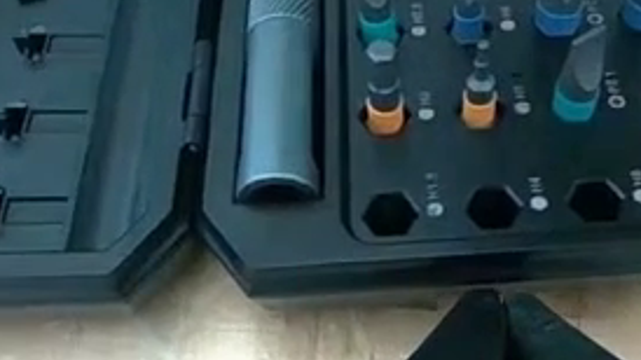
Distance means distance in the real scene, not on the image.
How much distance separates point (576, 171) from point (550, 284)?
0.018 metres

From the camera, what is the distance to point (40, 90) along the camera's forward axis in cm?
13.9

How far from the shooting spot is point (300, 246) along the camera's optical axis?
0.111 m

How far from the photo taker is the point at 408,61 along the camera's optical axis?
0.423ft

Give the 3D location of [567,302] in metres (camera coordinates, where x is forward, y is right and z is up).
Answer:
(0.119, 0.040, -0.020)

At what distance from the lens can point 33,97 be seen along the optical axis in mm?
138

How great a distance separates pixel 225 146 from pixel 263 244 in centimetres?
2.0

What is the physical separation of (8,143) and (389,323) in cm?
7.1

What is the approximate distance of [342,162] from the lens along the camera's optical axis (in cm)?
11.9

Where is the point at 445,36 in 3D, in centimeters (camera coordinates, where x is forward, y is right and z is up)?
(13.1, 2.2, 2.5)

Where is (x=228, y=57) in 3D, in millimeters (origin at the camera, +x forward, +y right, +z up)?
(134, -15, 21)

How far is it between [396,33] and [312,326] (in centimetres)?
5.2

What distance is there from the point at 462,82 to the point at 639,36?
0.108 ft

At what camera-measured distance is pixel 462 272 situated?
0.357 feet

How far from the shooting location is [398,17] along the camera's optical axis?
13.4 centimetres

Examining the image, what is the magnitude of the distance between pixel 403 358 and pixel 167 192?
0.045m

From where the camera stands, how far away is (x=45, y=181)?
128 millimetres

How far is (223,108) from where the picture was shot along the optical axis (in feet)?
0.418
